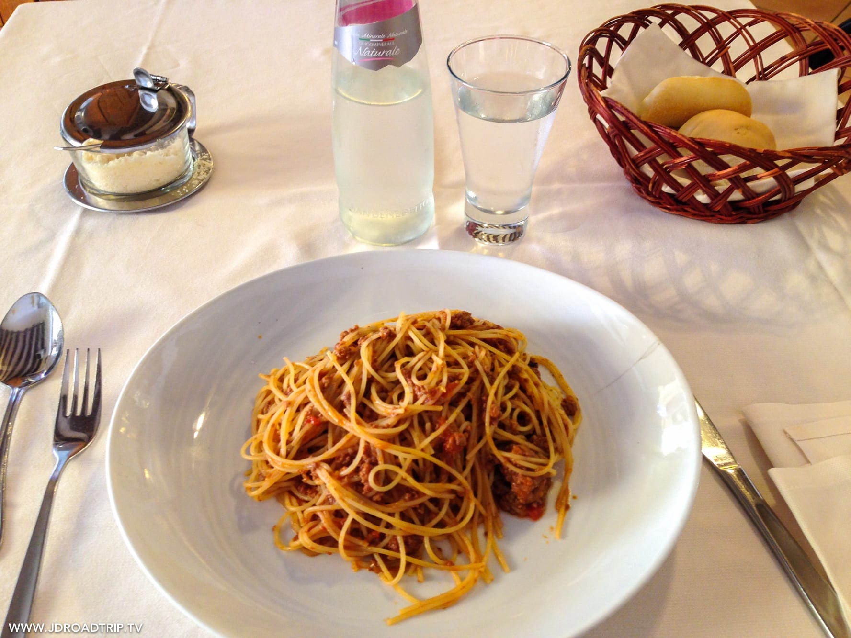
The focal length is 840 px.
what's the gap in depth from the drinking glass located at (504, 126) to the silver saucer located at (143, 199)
My estimate is 8.8 cm.
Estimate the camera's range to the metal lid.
Looks like 62.0 cm.
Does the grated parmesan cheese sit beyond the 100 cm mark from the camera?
No
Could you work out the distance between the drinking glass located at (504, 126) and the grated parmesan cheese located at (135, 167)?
Close to 27.8 cm.
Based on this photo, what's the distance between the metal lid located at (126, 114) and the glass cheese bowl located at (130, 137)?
Best guess: 2.5 cm.
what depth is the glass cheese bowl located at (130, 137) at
60.8 cm, roughly.
